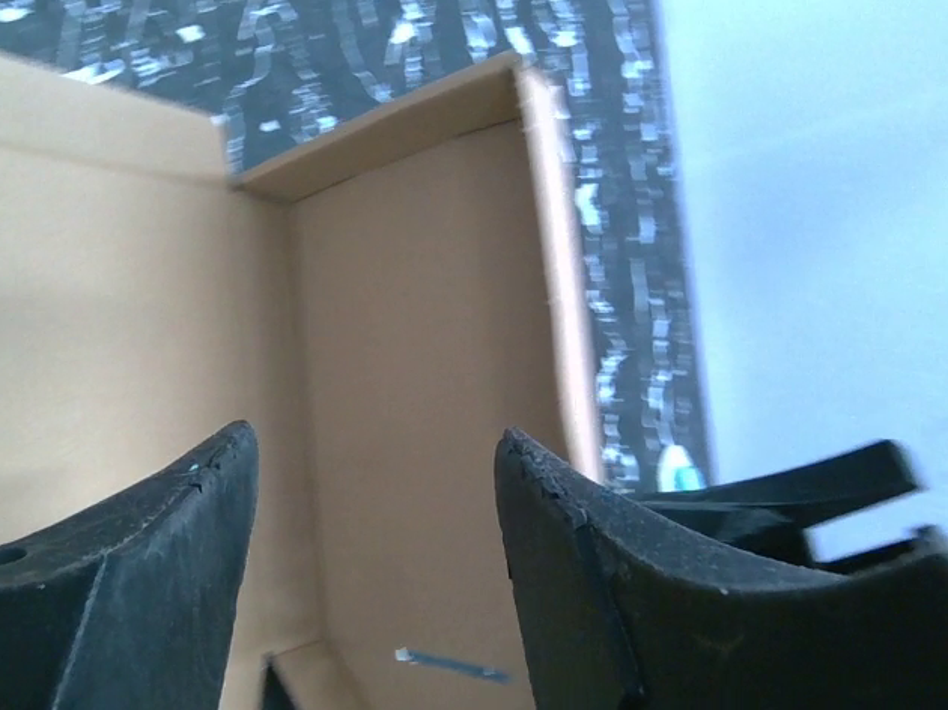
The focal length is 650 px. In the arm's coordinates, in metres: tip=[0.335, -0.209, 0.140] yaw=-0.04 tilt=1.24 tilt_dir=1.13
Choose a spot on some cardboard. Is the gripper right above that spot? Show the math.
Cardboard: at (50, 300)
Going straight down, the gripper lands at: (114, 445)
Offset right in the image ≈ -0.027 m
Offset up in the image ≈ 0.047 m
Image right, in the arm's axes = (cos(yaw), sin(yaw)) = (cos(-0.04), sin(-0.04)) = (0.999, -0.040)
Image up, in the arm's axes = (-sin(yaw), cos(yaw)) = (0.040, 0.999)
Move = offset right × image right + offset up × image up = -0.027 × (0.999, -0.040) + 0.047 × (0.040, 0.999) = (-0.025, 0.048) m
Target = tip + move = (0.335, -0.209) + (-0.025, 0.048) = (0.310, -0.161) m
Length of the move = √((-0.025)² + 0.048²) = 0.054 m
Lined up (within 0.02 m)? 0.054 ≥ 0.02, so no
